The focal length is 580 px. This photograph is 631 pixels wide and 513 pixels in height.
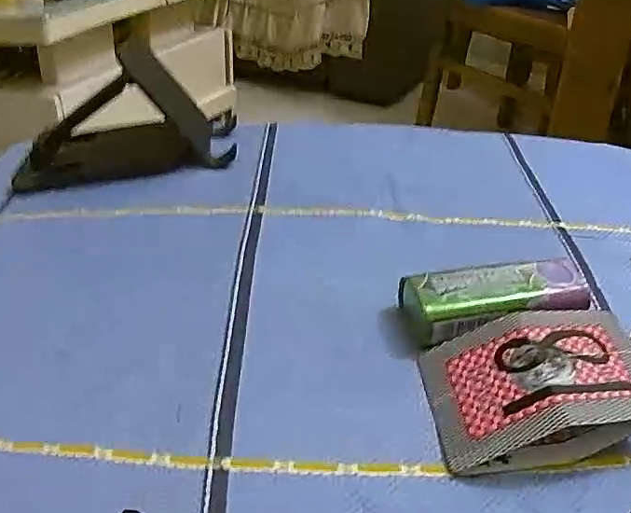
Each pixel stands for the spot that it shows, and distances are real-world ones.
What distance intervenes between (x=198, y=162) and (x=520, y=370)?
0.818ft

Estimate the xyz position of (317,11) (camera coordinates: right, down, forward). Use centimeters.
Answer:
(-1.2, -73.5, 160.8)

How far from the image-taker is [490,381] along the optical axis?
0.196m

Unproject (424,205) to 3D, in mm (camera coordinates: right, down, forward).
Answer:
(61, -30, 322)

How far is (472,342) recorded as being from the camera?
213 millimetres

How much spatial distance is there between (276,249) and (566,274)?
0.139 m

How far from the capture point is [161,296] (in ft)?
0.840

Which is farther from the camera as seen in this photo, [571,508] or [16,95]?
[16,95]

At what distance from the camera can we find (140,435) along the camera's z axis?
0.192m

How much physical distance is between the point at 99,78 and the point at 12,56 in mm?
376

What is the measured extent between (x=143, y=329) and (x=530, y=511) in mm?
171

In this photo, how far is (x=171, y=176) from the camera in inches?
13.82

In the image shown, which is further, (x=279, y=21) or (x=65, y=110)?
(x=279, y=21)

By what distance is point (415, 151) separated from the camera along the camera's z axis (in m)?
0.382

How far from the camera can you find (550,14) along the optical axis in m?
1.141

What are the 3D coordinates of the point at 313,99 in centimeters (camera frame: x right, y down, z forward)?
(-1.4, -49.6, 176.2)

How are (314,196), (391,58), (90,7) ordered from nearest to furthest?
(314,196)
(90,7)
(391,58)

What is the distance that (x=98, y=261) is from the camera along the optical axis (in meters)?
0.279

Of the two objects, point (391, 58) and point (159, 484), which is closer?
point (159, 484)

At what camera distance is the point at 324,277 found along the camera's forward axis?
26.7cm

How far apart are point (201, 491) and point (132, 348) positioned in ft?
0.254

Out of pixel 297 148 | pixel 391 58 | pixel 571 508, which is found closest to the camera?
pixel 571 508
